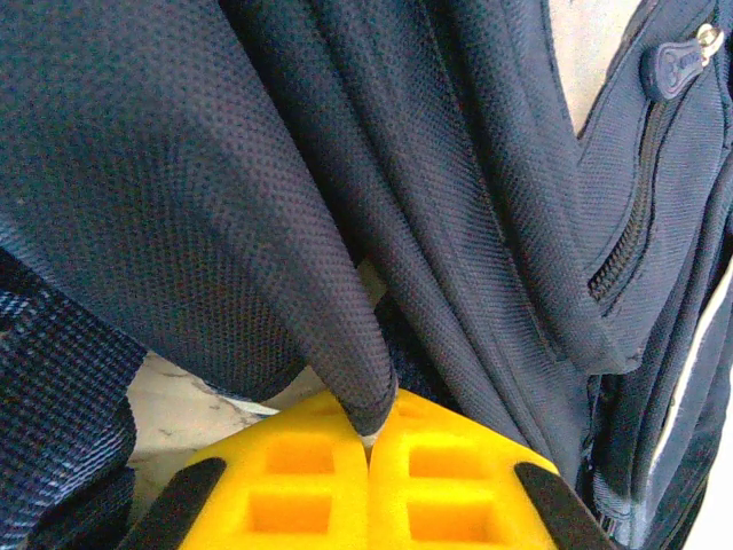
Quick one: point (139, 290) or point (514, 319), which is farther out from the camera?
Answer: I think point (514, 319).
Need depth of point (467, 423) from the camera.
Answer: Roughly 0.075m.
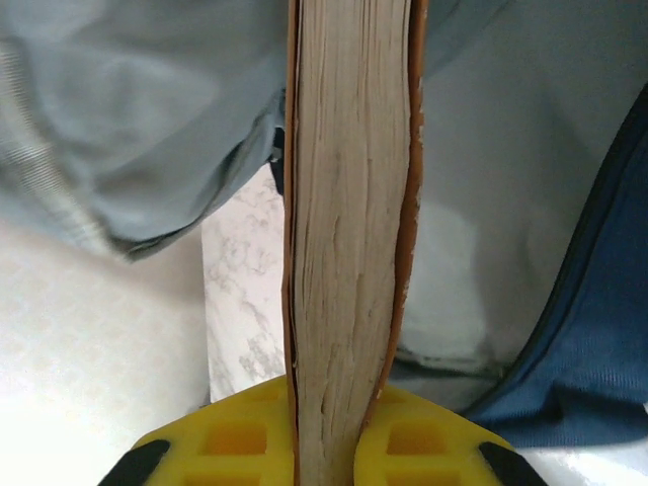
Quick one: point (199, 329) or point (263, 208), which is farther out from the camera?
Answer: I think point (199, 329).
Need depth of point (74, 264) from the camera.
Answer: Roughly 0.698m.
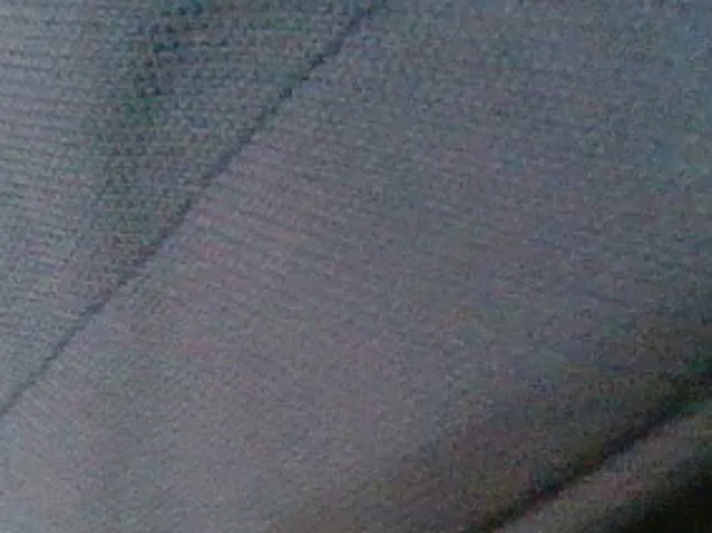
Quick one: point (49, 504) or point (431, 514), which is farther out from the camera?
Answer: I think point (49, 504).
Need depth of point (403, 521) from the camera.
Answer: Roughly 0.078m.
